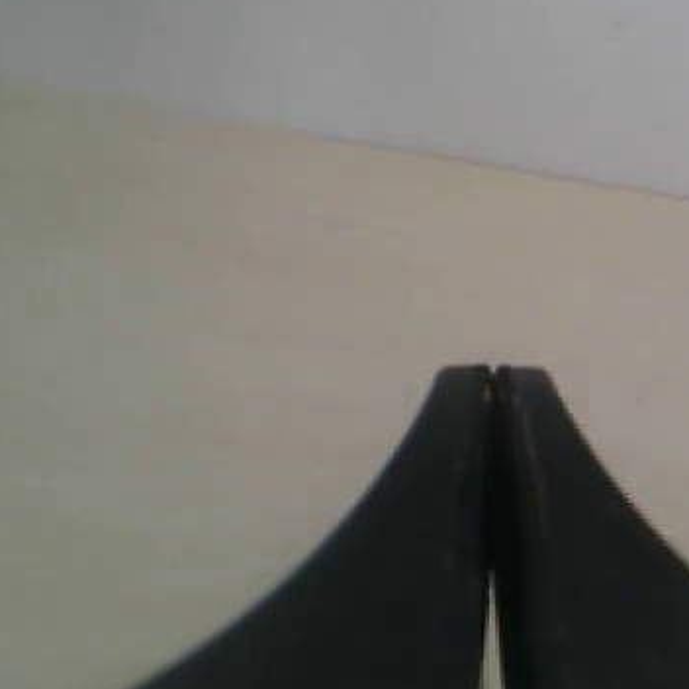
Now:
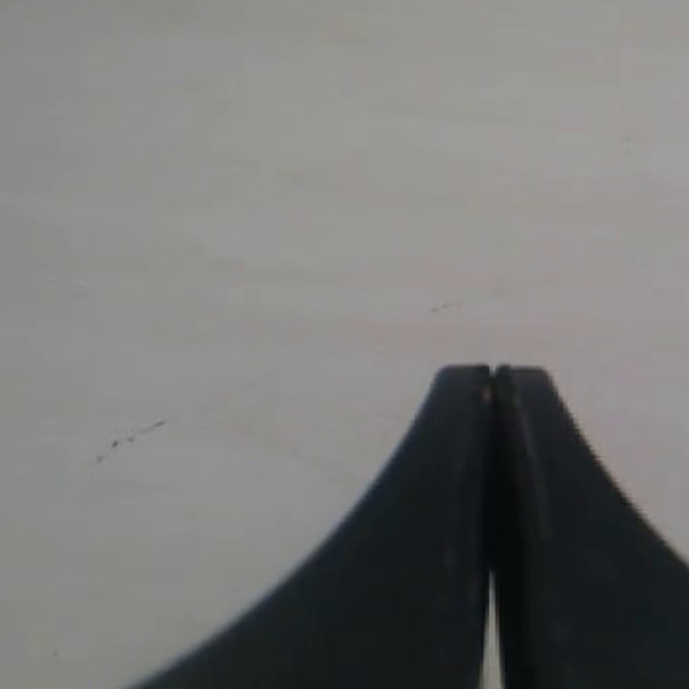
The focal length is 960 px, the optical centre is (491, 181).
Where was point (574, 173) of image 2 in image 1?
hidden
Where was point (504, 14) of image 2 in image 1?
[380, 220]
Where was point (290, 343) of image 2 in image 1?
[139, 643]
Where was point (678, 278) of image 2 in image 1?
hidden
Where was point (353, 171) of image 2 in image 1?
[218, 423]
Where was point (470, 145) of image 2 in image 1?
[334, 388]
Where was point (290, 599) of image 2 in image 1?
on the gripper
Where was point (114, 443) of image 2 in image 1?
out of view
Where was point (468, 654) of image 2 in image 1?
on the gripper
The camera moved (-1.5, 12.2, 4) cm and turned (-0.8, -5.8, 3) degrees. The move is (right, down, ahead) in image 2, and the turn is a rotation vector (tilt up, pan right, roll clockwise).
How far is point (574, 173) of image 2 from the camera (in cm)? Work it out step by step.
In image 1: hidden, so can't triangulate
Depth ≈ 46.3 cm
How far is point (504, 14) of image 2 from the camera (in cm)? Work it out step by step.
In image 1: (380, 220)
Lens distortion: small
With the camera's turn undone = (380, 220) rotated by (0.8, 5.8, -3) degrees = (479, 210)
Shift in y = 210 - 14 = 196 px
Pixels from centre = 210 - 181 = 29 px
Depth = (focal length · move down - pixels from centre · move ahead) / shift = (960 · 12.2 - 29 · 4) / 196 = (11712 - 116) / 196 = 11596 / 196 = 59.2 cm
